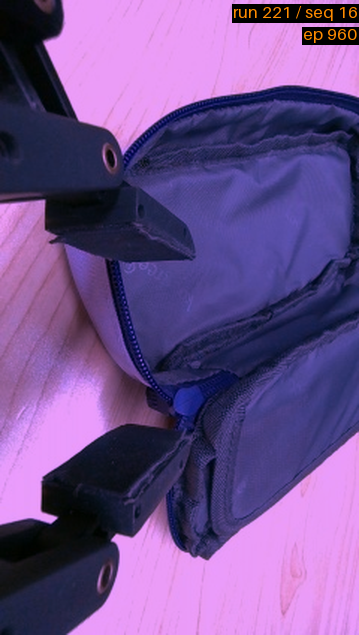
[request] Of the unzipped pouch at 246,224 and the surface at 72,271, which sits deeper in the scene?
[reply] The unzipped pouch at 246,224.
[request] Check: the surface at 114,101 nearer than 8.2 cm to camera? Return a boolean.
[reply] False
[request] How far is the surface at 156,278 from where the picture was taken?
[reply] 15 cm.
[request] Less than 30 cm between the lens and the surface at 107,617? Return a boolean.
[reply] True
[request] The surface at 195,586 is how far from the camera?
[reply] 16 cm.
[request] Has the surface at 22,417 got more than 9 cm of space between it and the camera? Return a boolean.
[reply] True
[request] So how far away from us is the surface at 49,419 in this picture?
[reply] 13 cm.
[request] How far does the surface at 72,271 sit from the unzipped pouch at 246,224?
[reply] 10 cm.
